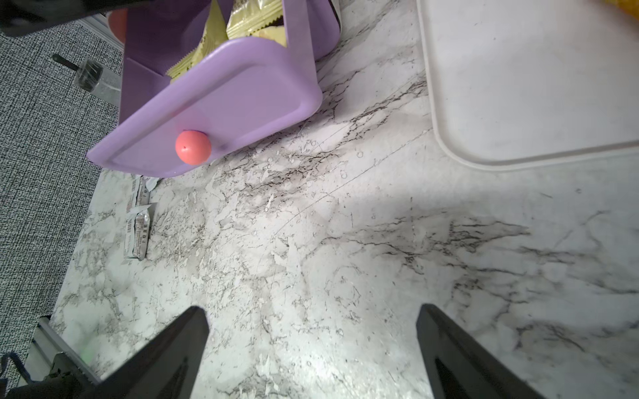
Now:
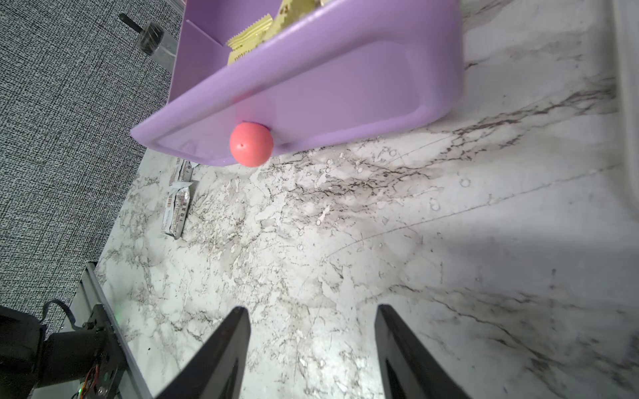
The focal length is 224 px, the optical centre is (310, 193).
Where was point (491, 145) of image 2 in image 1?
[372, 126]
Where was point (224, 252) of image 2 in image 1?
[190, 258]
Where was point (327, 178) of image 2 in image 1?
[269, 172]
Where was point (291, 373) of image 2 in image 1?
[258, 334]
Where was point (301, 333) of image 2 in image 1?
[262, 300]
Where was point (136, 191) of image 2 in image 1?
[90, 229]
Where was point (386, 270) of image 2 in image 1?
[317, 230]
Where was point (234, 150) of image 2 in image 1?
[180, 153]
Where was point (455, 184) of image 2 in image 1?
[354, 156]
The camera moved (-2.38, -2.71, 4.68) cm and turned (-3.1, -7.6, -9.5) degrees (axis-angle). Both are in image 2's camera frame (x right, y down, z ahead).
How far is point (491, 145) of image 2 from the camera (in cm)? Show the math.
Match in image 1: (372, 126)
Lens distortion: small
With the camera's turn undone = (372, 126) rotated by (3.1, 7.6, 9.5) degrees = (419, 123)
Parallax in x = 419 − 491 = -72 px
Pixels from centre = 419 − 310 = 109 px
Depth = (focal length × move right − pixels from centre × move ahead) / parallax = (224 × (-2.38) − 109 × 4.68) / (-72) = (-533.12 − 510.12) / (-72) = -1043.24 / (-72) = 14.5 cm
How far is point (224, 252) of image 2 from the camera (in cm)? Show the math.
Match in image 1: (190, 258)
Lens distortion: small
With the camera's turn undone = (190, 258) rotated by (3.1, 7.6, 9.5) degrees = (220, 225)
Parallax in y = 225 − 252 = -27 px
Pixels from centre = 225 − 193 = 32 px
Depth = (focal length × move down − pixels from centre × move ahead) / parallax = (224 × (-2.71) − 32 × 4.68) / (-27) = (-607.04 − 149.76) / (-27) = -756.8 / (-27) = 28.0 cm
